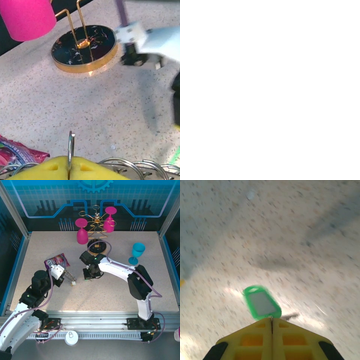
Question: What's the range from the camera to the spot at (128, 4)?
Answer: Approx. 622 millimetres.

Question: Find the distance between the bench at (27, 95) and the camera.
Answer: Approx. 458 millimetres.

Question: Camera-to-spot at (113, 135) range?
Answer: Approx. 354 millimetres.

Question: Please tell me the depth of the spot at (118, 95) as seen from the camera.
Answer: Approx. 407 millimetres.

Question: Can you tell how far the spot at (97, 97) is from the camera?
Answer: Approx. 414 millimetres.

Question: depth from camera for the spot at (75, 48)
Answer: Approx. 499 millimetres.

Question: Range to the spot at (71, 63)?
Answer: Approx. 465 millimetres.

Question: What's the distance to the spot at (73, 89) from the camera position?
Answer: Approx. 441 millimetres.

